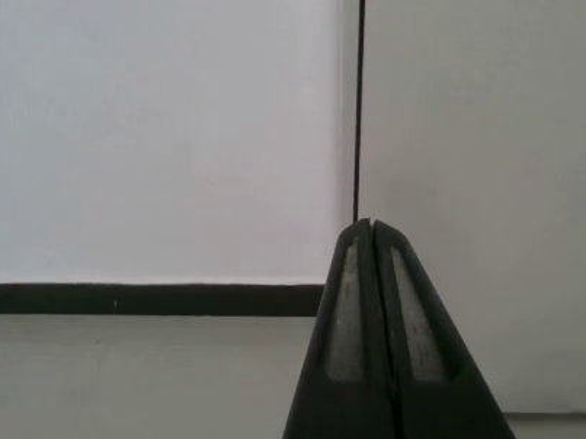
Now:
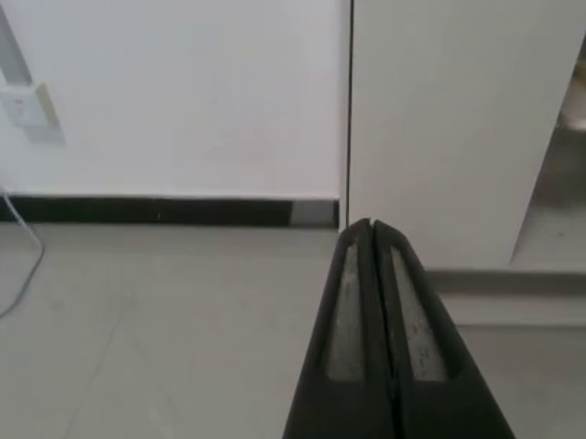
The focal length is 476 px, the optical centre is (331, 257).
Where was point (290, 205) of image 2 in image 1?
[277, 291]
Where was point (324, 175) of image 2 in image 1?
[319, 257]
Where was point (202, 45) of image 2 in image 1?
[154, 109]
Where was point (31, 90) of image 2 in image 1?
out of view
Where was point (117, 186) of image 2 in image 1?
[58, 273]
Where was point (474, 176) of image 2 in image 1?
[535, 318]
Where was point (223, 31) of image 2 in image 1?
[180, 91]
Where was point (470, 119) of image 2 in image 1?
[536, 251]
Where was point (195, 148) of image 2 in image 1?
[153, 230]
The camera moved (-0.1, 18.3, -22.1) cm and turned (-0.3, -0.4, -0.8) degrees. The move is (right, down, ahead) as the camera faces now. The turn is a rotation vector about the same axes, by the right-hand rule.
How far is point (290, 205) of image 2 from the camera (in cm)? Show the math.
In image 1: (277, 291)
Lens distortion: small
Without the rotation = (277, 291) rotated by (0.3, 0.4, 0.8) degrees = (280, 288)
Shift in y = 288 − 205 = 83 px
Pixels from centre = 288 − 257 = 31 px
Depth = (focal length × move down − pixels from centre × move ahead) ÷ shift = (476 × 18.3 − 31 × (-22.1)) ÷ 83 = (8710.8 − (-685.1)) ÷ 83 = 9395.9 ÷ 83 = 113.2 cm
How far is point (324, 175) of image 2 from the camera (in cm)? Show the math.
In image 1: (319, 257)
Lens distortion: small
Without the rotation = (319, 257) rotated by (0.3, 0.4, 0.8) degrees = (322, 254)
Shift in y = 254 − 175 = 79 px
Pixels from centre = 254 − 257 = -3 px
Depth = (focal length × move down − pixels from centre × move ahead) ÷ shift = (476 × 18.3 − (-3) × (-22.1)) ÷ 79 = (8710.8 − 66.3) ÷ 79 = 8644.5 ÷ 79 = 109.4 cm
